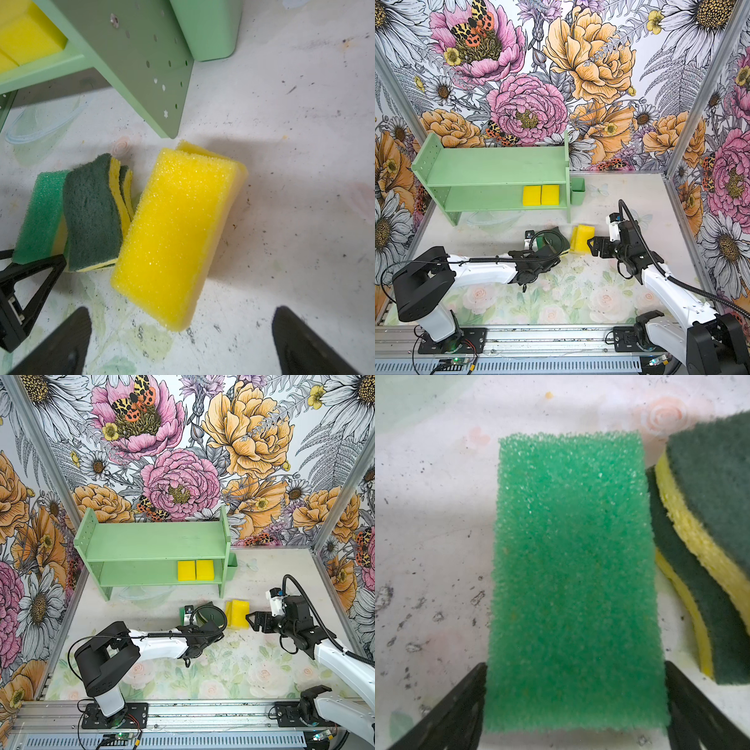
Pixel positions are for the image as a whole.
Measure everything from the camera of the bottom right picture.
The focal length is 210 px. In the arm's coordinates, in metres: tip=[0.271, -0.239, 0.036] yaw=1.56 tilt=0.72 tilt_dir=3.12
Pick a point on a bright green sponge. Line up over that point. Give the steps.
Bright green sponge: at (575, 569)
Where the gripper would land: (573, 677)
Error right in the image ≈ 0.001 m
Error up in the image ≈ 0.042 m
Image right, in the arm's axes = (cos(yaw), sin(yaw)) = (cos(1.56), sin(1.56)) = (0.011, 1.000)
Image up, in the arm's axes = (-sin(yaw), cos(yaw)) = (-1.000, 0.011)
Move = error right × image right + error up × image up = 0.001 × (0.011, 1.000) + 0.042 × (-1.000, 0.011) = (-0.042, 0.001) m
New position = tip + move = (0.271, -0.239) + (-0.042, 0.001) = (0.229, -0.238) m
Distance to move = √((-0.042)² + 0.001²) = 0.042 m
Lined up already (within 0.02 m)? 0.042 ≥ 0.02, so no
